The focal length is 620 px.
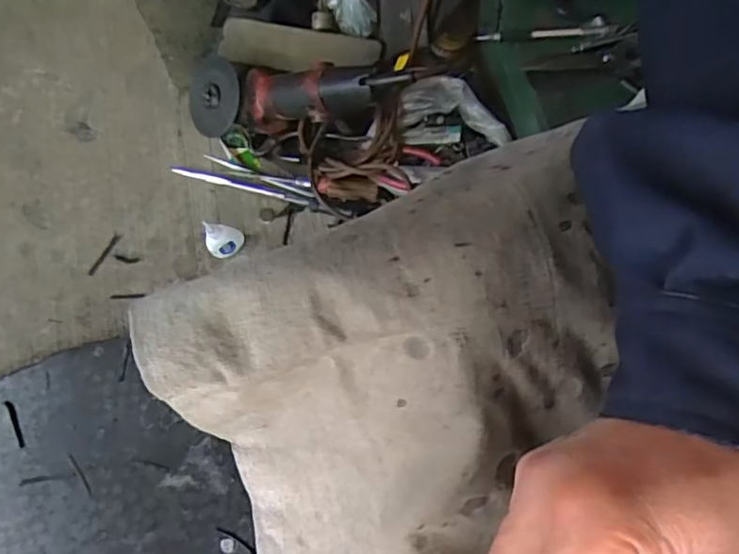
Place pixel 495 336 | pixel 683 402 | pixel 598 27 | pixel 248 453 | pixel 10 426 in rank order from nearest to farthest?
pixel 683 402
pixel 495 336
pixel 248 453
pixel 598 27
pixel 10 426

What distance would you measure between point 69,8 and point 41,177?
0.706ft

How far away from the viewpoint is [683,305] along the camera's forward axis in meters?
0.227

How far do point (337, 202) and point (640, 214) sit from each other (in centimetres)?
50.3

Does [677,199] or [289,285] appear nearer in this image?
[677,199]

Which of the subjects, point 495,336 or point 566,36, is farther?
point 566,36

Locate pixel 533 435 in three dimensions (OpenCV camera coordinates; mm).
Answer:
(80, 78, 305)

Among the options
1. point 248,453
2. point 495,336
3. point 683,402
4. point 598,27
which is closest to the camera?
point 683,402

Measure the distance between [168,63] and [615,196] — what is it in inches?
25.39

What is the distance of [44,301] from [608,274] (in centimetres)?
65.1

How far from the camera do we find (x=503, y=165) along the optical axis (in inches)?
13.50

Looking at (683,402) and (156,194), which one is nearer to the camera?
(683,402)

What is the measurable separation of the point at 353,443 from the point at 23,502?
1.714 feet

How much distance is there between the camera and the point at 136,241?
723 mm

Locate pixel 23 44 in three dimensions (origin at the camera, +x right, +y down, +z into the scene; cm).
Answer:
(-41.1, -27.6, 72.0)

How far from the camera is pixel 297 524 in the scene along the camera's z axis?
0.361 meters

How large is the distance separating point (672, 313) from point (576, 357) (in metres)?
0.067

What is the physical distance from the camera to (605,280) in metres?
0.290

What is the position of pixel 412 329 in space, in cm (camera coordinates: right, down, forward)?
(1.9, 2.3, 27.6)

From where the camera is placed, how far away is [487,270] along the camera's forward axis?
11.06 inches

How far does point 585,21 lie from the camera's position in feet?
1.865

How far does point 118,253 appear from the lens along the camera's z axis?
725 mm

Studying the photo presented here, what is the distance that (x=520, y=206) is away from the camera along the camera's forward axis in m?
0.297
